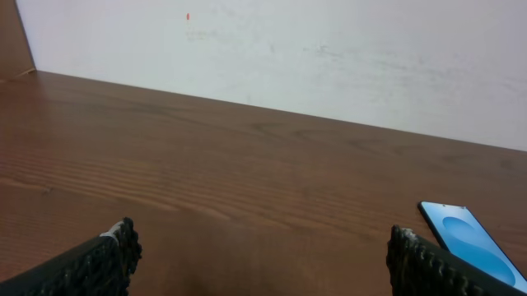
Query: gap between jaw tips and the phone? No need to be exact.
Result: Roughly 14 inches
